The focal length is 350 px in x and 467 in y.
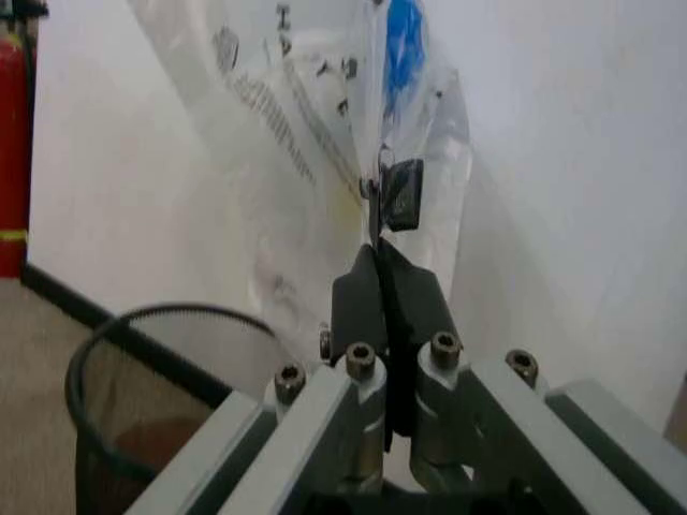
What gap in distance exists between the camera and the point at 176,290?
2.370 ft

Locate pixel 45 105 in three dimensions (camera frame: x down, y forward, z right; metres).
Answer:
(-0.268, 0.785, -0.673)

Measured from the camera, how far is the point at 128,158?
727 millimetres

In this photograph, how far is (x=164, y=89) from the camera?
677 mm

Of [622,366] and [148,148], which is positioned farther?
[148,148]

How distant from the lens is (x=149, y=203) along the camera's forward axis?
72.1 centimetres

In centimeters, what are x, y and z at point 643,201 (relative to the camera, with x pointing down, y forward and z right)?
(-6.3, 47.4, 41.5)

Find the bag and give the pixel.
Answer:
(322, 119)

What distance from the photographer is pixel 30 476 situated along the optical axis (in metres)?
0.503

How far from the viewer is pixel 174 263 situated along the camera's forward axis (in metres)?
0.717

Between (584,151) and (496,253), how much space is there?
15.7 cm

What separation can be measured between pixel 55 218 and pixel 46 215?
29 mm

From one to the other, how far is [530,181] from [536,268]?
9.7 centimetres

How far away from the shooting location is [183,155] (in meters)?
0.684

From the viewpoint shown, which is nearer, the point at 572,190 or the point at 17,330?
the point at 572,190

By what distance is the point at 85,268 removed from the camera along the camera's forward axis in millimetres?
800

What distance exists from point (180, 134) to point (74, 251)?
0.372 meters

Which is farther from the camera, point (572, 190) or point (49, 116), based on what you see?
point (49, 116)
